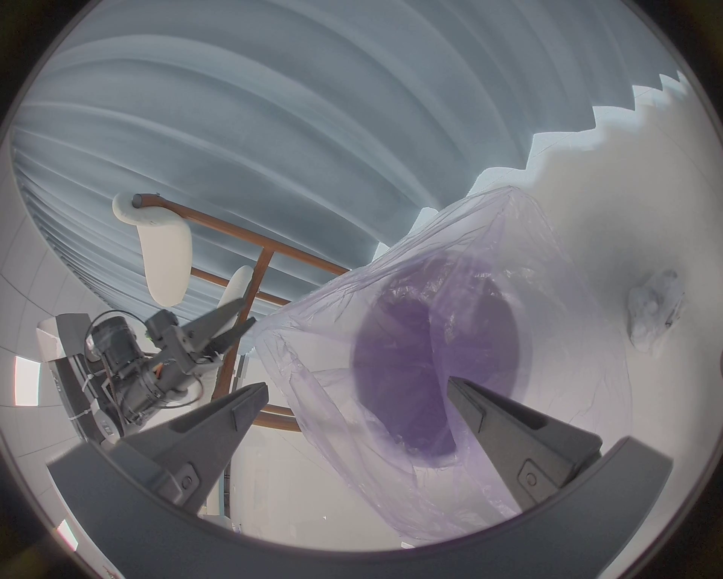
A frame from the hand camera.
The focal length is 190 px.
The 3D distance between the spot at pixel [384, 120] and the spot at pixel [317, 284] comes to 64.1 centimetres.
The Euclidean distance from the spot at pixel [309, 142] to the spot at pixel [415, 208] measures 35.8 centimetres.
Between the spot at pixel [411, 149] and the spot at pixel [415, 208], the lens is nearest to the spot at pixel [411, 149].
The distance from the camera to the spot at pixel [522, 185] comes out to 35.2 centimetres.
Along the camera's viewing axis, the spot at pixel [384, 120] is 30.6 centimetres out.
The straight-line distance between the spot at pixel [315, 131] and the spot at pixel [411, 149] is 23.2 centimetres.
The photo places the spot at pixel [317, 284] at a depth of 82.1 centimetres.
